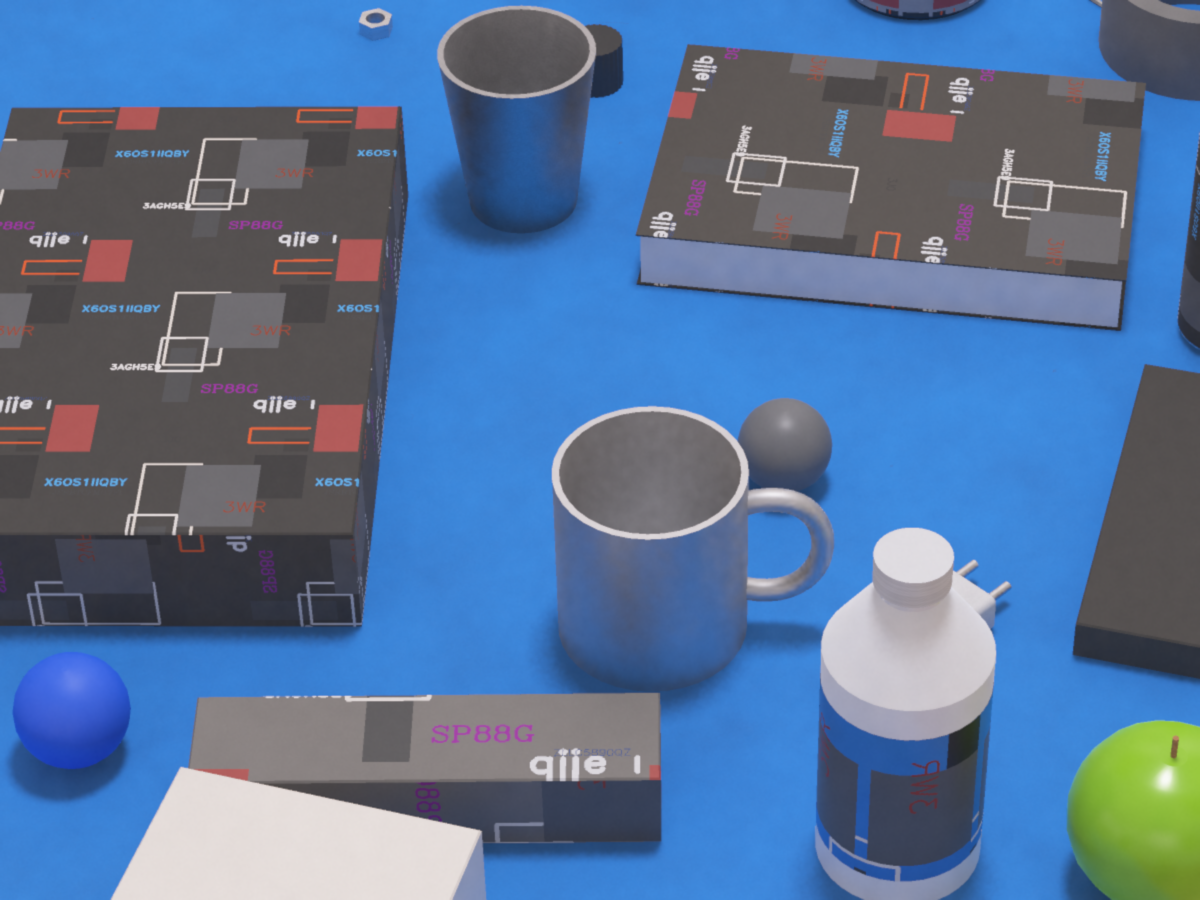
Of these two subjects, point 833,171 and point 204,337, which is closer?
point 204,337

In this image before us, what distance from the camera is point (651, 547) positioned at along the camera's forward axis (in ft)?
4.54

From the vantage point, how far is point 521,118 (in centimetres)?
161.6

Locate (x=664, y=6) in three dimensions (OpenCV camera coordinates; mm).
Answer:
(35, -239, 1819)

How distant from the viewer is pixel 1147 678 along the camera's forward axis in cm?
143.9

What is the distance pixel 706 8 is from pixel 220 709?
592mm

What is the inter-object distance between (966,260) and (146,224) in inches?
15.29

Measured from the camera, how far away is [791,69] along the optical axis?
5.642ft

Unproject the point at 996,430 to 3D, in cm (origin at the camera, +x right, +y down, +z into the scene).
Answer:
(18.3, -0.9, 155.9)

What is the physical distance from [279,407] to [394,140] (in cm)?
20.0

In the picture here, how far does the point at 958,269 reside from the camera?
1.60 meters

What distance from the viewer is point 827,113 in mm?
1691

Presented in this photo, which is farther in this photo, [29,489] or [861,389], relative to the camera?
[861,389]

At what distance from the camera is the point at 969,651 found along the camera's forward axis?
127.9 centimetres

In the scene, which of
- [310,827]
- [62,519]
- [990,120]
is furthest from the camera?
[990,120]

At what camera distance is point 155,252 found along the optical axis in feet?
5.18

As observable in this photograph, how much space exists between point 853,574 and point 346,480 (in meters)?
0.23
